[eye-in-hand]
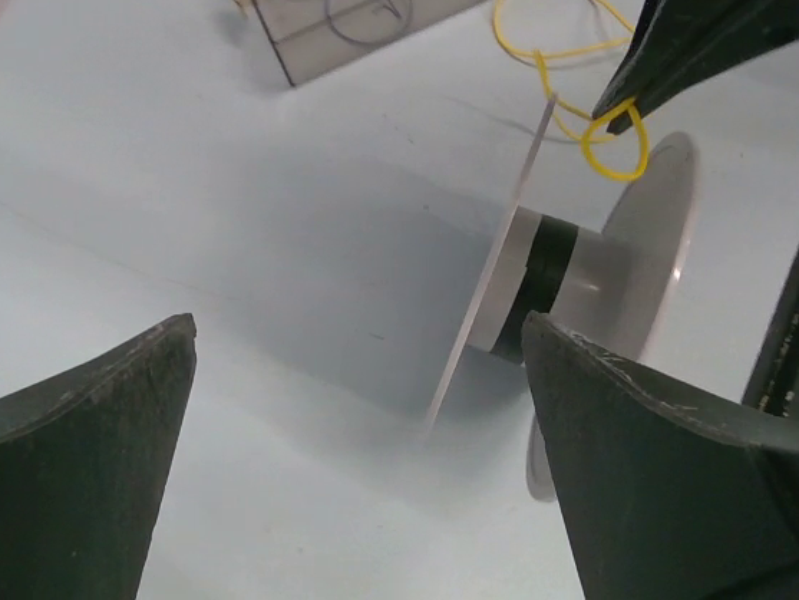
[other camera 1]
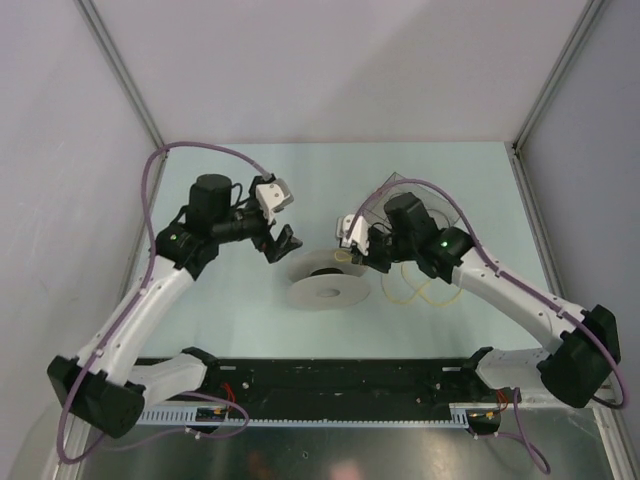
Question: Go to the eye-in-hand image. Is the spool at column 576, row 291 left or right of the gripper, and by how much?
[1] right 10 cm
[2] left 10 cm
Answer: 1

